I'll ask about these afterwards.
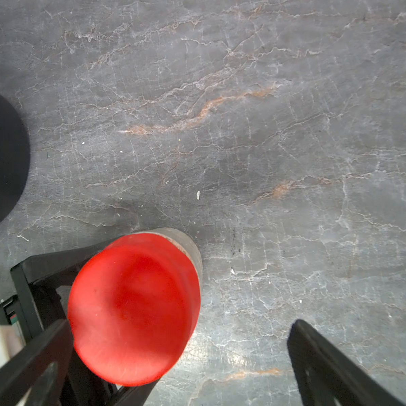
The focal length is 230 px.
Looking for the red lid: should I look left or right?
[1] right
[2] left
[2]

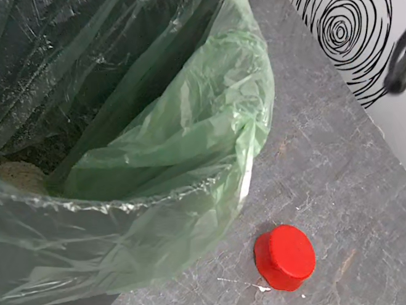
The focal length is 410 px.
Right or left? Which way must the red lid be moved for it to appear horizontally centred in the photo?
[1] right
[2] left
[2]

